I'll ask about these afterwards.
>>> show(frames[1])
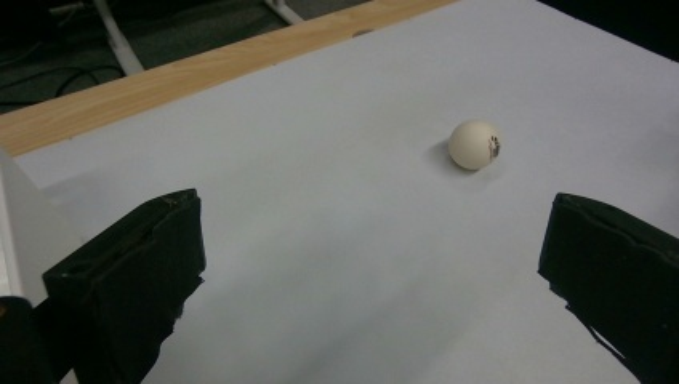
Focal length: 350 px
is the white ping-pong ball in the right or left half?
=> right
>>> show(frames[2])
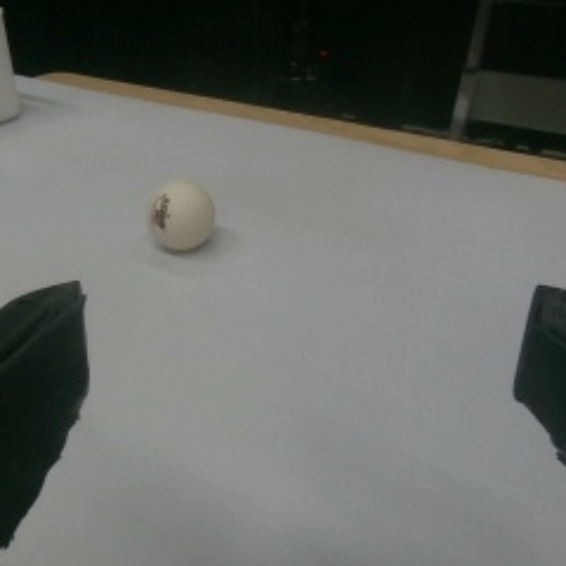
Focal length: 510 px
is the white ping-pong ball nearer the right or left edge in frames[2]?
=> left
